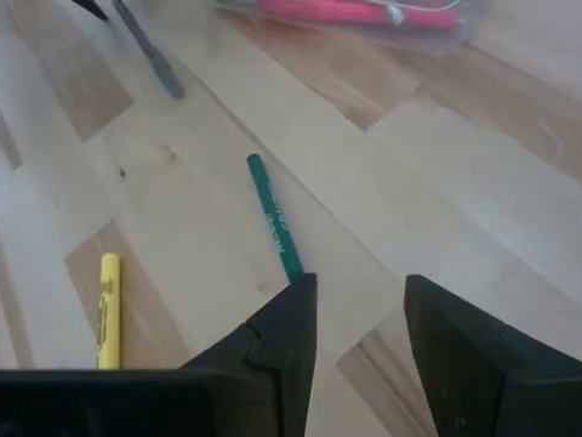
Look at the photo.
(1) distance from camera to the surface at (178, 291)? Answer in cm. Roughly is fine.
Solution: 21
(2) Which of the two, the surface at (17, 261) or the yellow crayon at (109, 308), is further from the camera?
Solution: surface at (17, 261)
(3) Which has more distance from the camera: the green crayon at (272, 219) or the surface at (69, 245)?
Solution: surface at (69, 245)
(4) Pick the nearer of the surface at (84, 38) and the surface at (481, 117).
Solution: surface at (481, 117)
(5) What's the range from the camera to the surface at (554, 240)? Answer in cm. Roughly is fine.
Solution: 16
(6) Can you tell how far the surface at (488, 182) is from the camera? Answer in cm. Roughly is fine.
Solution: 18
